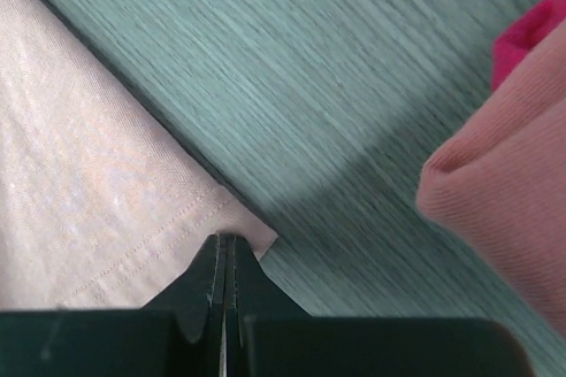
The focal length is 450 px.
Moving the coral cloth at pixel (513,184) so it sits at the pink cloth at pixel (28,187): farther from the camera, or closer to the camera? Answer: Farther
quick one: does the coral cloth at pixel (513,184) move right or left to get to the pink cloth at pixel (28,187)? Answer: Left
